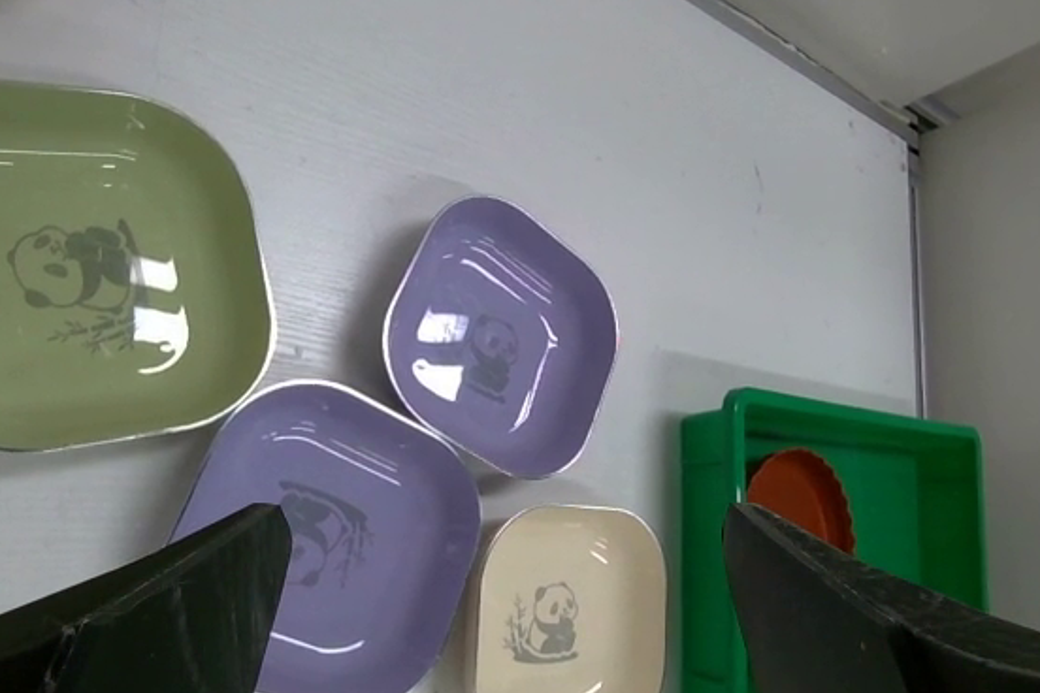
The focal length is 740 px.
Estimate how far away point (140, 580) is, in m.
0.102
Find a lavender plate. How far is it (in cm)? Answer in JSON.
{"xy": [377, 498], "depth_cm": 39.1}
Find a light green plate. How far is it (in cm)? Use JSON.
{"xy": [97, 294], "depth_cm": 32.1}
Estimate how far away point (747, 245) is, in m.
0.603
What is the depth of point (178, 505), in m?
0.336
